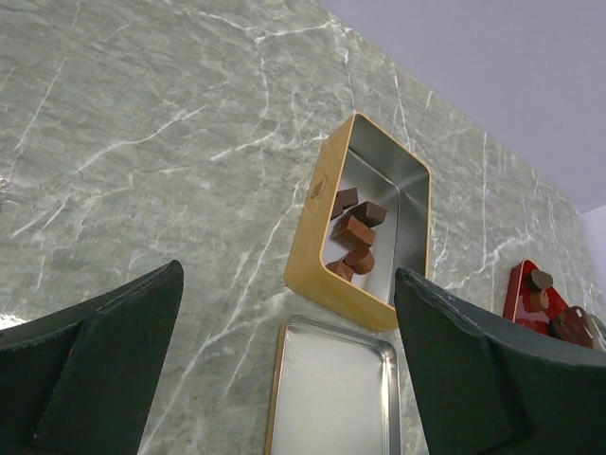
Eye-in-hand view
**Question:** Distance from the end of the fingers to the red tray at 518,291, please.
**Answer:** Approximately 17.7 inches

**Question:** How far must I push the gripper forward so the fingertips line up with the dark chunk at 371,213?
**Answer:** Approximately 6.4 inches

**Question:** How much do the fingers need to go left or right to get in line with the dark chunk at 371,213?
**Answer:** 2.8 inches to the right

